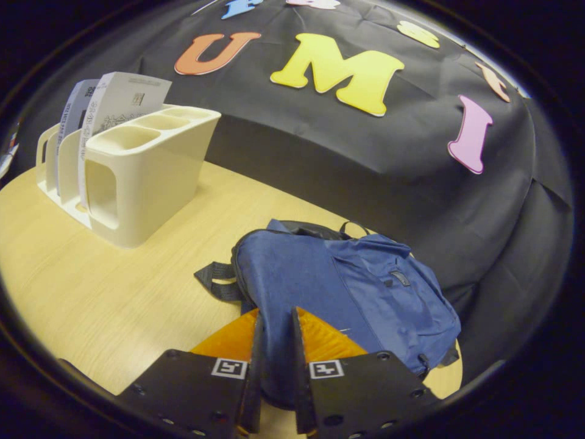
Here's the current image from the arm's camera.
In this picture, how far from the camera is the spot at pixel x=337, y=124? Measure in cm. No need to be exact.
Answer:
Along the camera's viewing axis, the spot at pixel x=337, y=124 is 50 centimetres out.
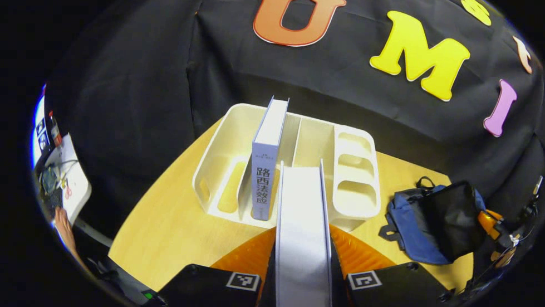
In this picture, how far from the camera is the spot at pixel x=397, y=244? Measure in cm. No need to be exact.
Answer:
Along the camera's viewing axis, the spot at pixel x=397, y=244 is 32 centimetres out.
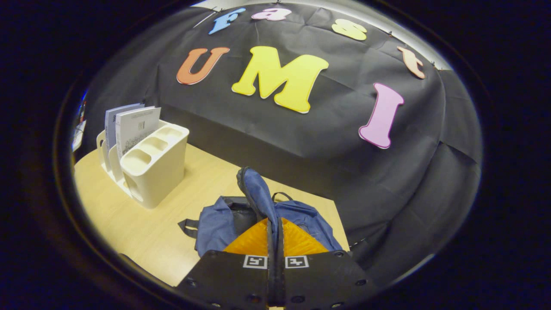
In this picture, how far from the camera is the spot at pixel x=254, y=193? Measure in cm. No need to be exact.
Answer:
Along the camera's viewing axis, the spot at pixel x=254, y=193 is 16 centimetres out.
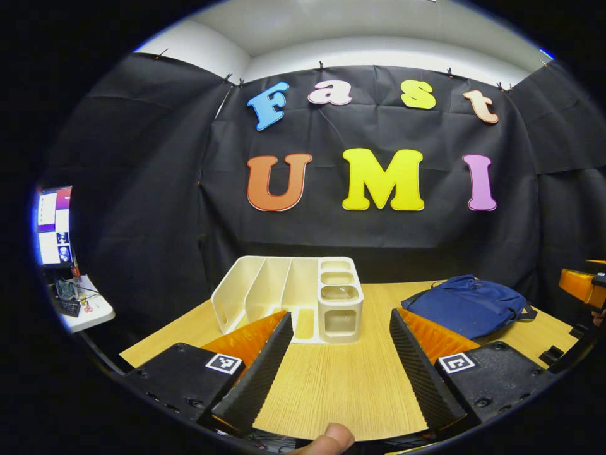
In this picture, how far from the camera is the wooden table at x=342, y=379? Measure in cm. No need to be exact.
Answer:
Along the camera's viewing axis, the wooden table at x=342, y=379 is 26 centimetres out.
